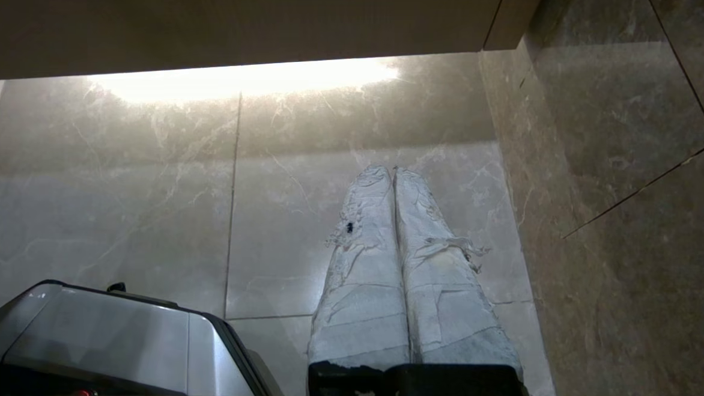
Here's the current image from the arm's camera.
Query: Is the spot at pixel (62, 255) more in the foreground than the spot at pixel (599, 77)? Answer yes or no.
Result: no
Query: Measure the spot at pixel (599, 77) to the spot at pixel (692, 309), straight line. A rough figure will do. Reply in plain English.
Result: roughly 11 in
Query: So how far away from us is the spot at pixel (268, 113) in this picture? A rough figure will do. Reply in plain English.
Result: Its depth is about 35 in.
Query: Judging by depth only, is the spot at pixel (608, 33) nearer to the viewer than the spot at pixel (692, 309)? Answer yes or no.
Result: no
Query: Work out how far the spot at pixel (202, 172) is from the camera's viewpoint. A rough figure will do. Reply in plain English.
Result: It's about 33 in away.
